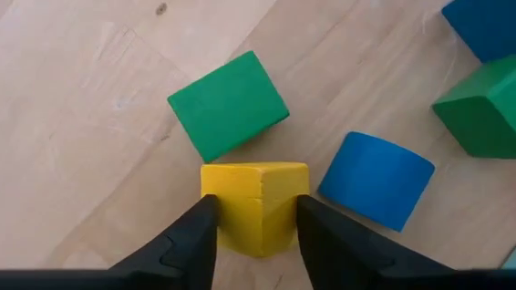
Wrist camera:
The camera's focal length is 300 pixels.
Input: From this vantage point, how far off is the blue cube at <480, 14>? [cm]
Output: Measured from the camera, the blue cube at <480, 14> is 11.0 cm away.
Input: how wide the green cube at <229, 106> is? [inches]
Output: The estimated width of the green cube at <229, 106> is 1.4 in.
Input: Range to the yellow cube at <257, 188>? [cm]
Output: Seen from the camera, the yellow cube at <257, 188> lies at a depth of 9.2 cm.
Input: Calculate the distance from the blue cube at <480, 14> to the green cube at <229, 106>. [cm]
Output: Between the blue cube at <480, 14> and the green cube at <229, 106>, the distance is 10.1 cm.
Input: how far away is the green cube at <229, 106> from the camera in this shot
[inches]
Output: Relative to the camera, the green cube at <229, 106> sits at a depth of 4.2 in.
